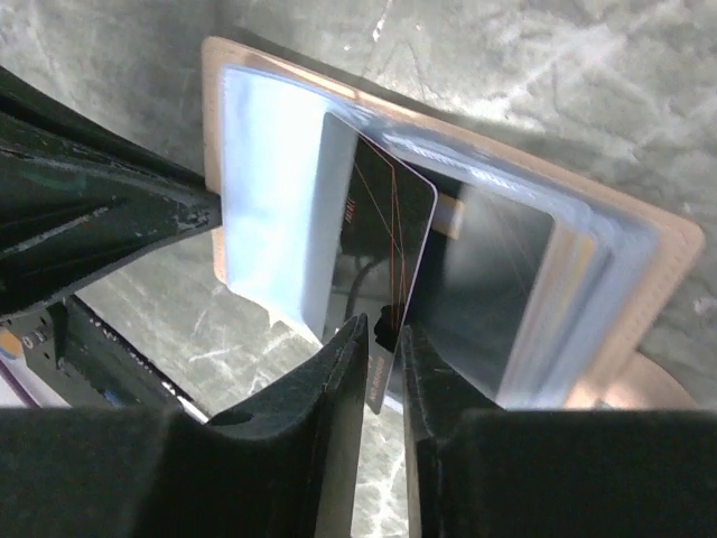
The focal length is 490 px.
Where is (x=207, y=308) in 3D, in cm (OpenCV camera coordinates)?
(-7.3, 2.0, 24.6)

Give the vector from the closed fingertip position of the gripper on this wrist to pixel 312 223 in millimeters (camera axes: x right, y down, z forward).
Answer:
(-24, -34, 29)

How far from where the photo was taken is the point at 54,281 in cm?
17.5

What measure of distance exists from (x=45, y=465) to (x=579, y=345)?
138mm

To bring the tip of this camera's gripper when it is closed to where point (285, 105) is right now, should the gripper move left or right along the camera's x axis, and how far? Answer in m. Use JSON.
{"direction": "left", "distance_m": 0.032}

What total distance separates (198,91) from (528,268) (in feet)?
0.443

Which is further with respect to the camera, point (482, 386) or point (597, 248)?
point (482, 386)

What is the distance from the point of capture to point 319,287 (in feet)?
0.621

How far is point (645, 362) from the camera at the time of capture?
0.134 metres

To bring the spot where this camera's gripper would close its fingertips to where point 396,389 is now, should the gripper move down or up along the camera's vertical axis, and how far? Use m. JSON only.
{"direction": "down", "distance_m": 0.030}

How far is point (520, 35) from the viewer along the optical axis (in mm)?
117

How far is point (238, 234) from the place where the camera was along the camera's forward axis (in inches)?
7.87

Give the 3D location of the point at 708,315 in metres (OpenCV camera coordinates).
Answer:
(0.092, 0.012, 0.120)

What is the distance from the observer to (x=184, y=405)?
12.10 inches

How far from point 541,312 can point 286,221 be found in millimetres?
97

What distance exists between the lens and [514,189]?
132 millimetres

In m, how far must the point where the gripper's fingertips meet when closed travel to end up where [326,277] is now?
0.043

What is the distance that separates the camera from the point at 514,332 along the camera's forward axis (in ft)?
0.493

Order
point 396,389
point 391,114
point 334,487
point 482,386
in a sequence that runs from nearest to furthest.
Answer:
point 334,487
point 391,114
point 482,386
point 396,389

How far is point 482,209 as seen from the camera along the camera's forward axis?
140mm

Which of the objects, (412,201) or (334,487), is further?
(412,201)

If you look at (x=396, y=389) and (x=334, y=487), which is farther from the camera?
(x=396, y=389)

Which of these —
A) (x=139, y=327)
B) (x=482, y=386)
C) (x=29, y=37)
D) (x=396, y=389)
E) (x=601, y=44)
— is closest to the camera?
(x=601, y=44)

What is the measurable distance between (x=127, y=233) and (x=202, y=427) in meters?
0.162

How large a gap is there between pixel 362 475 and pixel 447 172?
0.163 metres

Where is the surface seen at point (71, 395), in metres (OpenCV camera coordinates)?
(-0.219, 0.097, 0.392)

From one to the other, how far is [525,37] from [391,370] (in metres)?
0.123
